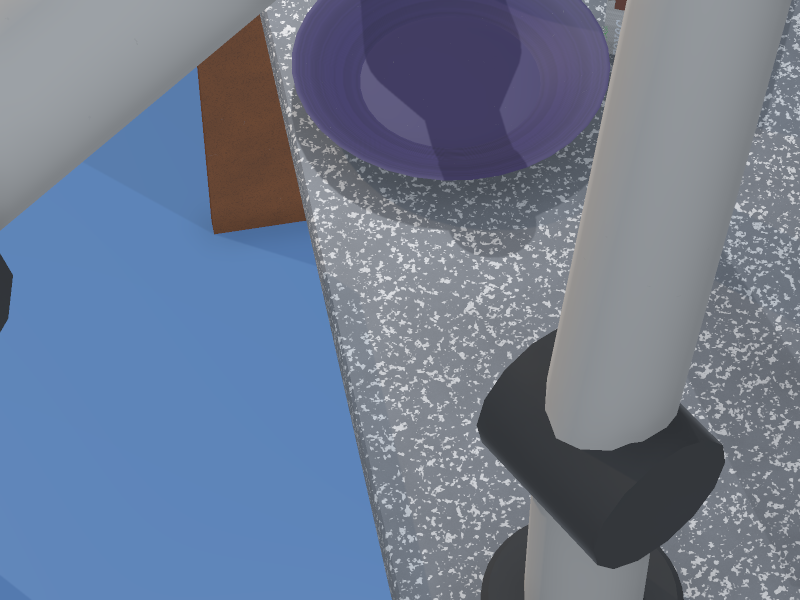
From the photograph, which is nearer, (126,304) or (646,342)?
(646,342)

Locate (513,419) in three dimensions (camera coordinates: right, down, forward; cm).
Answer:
(5.7, 6.0, 121.9)

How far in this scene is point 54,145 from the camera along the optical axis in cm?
75.7

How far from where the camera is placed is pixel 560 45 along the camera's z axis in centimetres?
164.6

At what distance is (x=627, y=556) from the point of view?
4.038 feet

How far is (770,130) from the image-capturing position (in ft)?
5.294

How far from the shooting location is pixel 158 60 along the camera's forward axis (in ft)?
2.500

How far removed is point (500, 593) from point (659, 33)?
0.449 meters

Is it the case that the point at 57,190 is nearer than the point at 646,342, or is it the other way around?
the point at 646,342

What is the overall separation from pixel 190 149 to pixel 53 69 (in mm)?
1969

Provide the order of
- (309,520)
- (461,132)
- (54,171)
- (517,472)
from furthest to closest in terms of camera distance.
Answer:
(309,520) > (461,132) > (517,472) > (54,171)

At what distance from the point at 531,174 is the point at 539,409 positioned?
1.326 feet

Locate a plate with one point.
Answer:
[451, 81]

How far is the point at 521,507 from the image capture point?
4.690ft

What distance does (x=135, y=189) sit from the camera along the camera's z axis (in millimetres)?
2674

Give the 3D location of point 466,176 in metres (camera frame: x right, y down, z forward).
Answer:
(0.043, -0.079, 1.557)

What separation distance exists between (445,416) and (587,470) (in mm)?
287

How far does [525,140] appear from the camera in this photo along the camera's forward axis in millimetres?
1594
